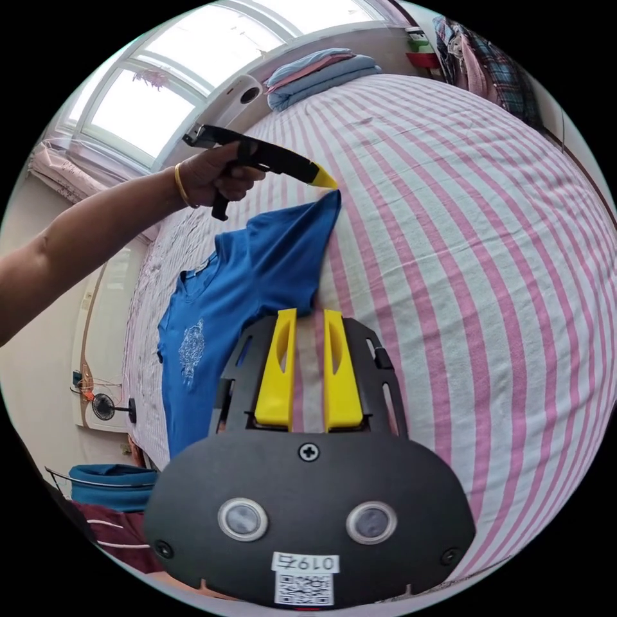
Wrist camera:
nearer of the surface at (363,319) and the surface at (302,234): the surface at (363,319)
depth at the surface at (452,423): 9 cm
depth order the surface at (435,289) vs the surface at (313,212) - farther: the surface at (313,212)
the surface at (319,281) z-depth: 19 cm
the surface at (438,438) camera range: 10 cm
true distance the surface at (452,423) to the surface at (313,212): 27 cm
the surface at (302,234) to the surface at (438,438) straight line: 26 cm
